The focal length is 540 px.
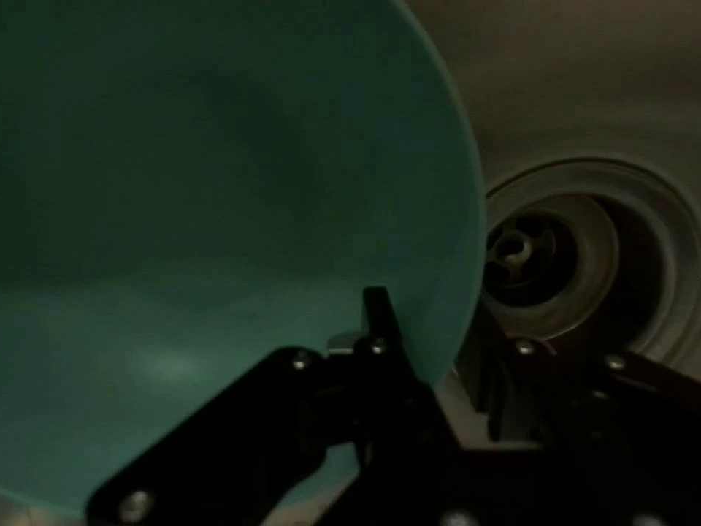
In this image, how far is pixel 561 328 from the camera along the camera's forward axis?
0.828ft

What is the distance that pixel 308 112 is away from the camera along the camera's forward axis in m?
0.17

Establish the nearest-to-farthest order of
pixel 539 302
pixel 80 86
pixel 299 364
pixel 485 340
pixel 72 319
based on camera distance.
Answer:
pixel 299 364 → pixel 485 340 → pixel 80 86 → pixel 72 319 → pixel 539 302

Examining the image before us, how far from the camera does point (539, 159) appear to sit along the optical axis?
19.8 centimetres

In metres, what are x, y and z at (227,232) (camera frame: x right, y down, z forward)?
(-0.047, -0.012, 0.201)

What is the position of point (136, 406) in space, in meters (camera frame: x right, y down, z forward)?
(-0.078, 0.053, 0.192)

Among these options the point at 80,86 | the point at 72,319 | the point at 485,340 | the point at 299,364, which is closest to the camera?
the point at 299,364

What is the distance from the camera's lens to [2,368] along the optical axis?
0.17 metres

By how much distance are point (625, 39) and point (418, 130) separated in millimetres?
88

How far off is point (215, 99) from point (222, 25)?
0.03 m

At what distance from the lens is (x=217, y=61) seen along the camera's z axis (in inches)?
6.46

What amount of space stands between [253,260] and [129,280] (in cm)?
4.8

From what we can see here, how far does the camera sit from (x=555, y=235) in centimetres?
23.8

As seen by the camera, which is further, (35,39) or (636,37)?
(636,37)

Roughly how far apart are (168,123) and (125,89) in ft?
0.06

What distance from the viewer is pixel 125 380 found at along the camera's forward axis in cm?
19.5

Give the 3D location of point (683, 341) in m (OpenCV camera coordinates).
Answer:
(0.140, 0.033, 0.235)

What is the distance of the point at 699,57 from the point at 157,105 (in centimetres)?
18.2

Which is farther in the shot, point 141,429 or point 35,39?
point 141,429

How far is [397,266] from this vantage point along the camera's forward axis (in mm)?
184

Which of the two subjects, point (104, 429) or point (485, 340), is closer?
point (485, 340)

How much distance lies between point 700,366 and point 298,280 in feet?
0.58

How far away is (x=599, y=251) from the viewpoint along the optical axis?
0.782 feet
